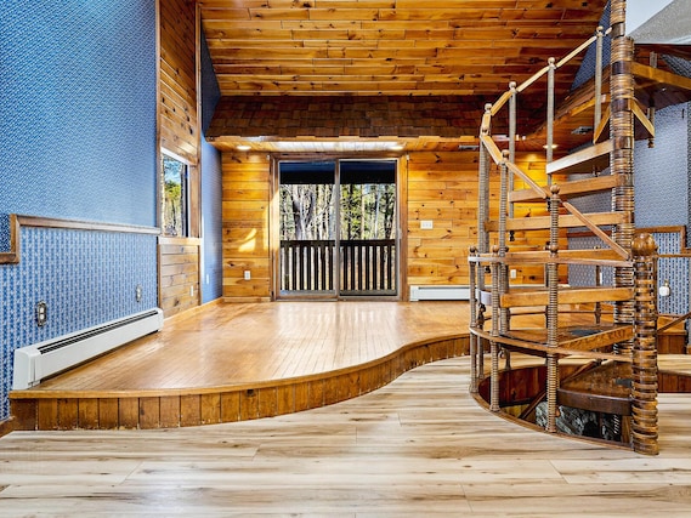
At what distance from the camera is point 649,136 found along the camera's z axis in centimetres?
389

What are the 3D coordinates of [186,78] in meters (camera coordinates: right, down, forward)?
(-1.68, -1.91, 5.22)

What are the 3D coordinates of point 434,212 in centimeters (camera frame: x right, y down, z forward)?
(121, -63, 666)

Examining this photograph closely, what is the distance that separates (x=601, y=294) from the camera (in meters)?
2.74

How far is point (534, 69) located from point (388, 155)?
2.11m

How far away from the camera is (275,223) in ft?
22.1

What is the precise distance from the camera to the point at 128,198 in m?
3.84

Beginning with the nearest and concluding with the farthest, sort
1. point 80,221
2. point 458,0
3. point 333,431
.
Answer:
point 333,431
point 80,221
point 458,0

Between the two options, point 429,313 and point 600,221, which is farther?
point 429,313

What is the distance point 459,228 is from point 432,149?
1129mm

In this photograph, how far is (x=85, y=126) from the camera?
3.19 m

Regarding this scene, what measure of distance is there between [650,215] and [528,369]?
90.7 inches

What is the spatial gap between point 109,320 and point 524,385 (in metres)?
3.04

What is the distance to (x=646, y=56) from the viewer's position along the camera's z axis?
471cm

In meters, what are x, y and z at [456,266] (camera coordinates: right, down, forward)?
(1.51, 0.10, 6.64)

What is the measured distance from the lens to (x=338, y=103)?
6309mm

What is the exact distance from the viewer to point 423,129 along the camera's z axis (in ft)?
19.6

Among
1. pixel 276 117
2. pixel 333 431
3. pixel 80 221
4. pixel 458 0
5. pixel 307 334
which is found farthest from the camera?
pixel 276 117

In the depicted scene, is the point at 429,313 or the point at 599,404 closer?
the point at 599,404

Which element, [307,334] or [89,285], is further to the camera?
[307,334]

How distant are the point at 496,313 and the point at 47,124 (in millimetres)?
2685

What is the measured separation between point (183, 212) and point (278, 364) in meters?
3.20

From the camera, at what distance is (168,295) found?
4.68m
